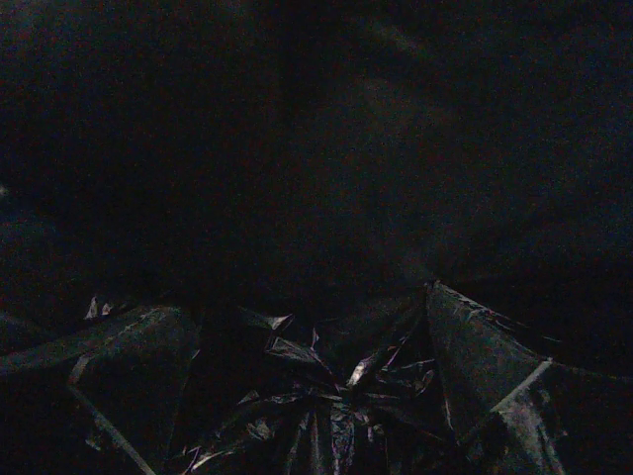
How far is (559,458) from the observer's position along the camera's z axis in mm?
72

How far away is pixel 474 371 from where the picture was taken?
0.108 meters

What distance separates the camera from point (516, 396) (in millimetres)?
85

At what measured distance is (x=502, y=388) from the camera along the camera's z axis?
91mm

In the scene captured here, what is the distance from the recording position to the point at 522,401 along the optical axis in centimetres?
8.3

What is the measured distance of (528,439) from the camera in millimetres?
81

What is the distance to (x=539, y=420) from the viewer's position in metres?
0.078
